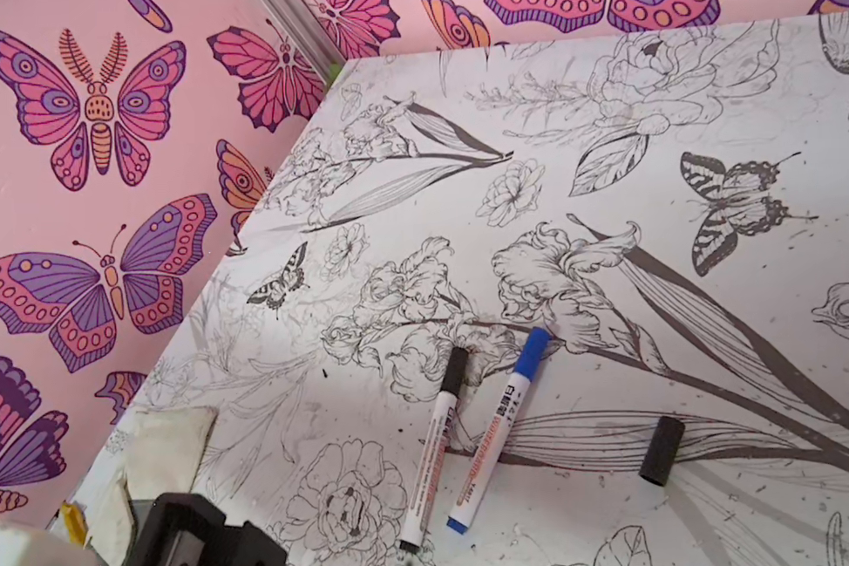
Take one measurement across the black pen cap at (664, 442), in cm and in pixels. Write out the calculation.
Real size ≈ 3.5 cm
Edges: (650, 481), (674, 417)
Size in pixels = sqrt((674 - 650)^2 + (481 - 417)^2) = 68 px
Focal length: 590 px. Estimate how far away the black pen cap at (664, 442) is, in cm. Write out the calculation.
Depth = focal length * real size / size in pixels = 590 * 3.5 / 68 = 30.4 cm
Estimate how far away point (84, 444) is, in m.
0.74
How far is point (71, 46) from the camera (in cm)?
64.9
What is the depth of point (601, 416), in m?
0.36
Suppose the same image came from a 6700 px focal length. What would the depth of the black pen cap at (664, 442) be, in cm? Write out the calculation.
Depth = focal length * real size / size in pixels = 6700 * 3.5 / 68 = 344.9 cm
